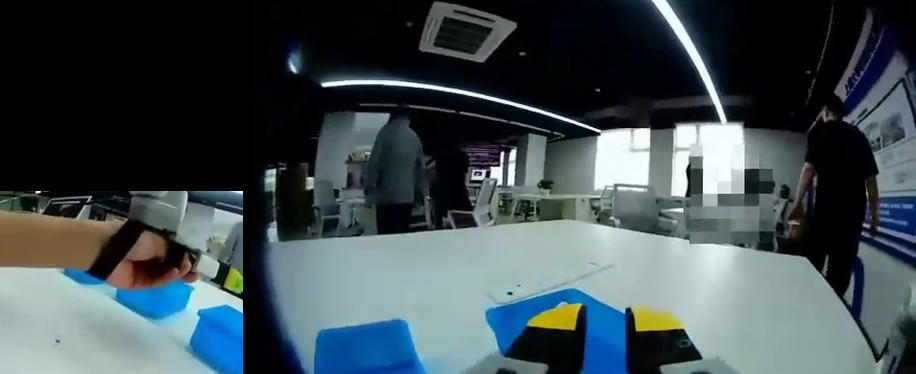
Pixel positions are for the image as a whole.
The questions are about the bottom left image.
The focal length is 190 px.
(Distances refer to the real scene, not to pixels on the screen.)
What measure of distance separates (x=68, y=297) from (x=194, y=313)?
0.30 meters

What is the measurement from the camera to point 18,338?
0.17 meters

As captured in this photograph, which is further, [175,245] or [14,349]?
[175,245]

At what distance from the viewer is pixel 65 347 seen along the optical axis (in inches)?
7.42

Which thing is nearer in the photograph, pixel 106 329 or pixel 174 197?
pixel 174 197

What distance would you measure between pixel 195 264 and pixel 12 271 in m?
0.37

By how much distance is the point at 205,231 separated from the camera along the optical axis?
4.26m

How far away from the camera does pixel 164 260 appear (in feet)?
0.70

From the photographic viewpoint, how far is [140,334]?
0.866 ft

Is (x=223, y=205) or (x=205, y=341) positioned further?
(x=223, y=205)

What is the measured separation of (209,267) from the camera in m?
0.21

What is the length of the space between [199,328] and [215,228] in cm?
411.8

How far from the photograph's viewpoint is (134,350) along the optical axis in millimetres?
223

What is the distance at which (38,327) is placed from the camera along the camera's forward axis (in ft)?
0.68

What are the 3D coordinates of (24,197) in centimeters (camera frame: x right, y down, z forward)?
(-242.7, -231.0, 419.6)

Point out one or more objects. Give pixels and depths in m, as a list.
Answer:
- blue bin [153, 298]: 0.334 m
- white table [1, 346]: 0.152 m

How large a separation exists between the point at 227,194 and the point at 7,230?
15.639 feet

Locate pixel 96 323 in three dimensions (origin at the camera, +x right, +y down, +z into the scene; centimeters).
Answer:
(-3.4, 5.7, 26.3)
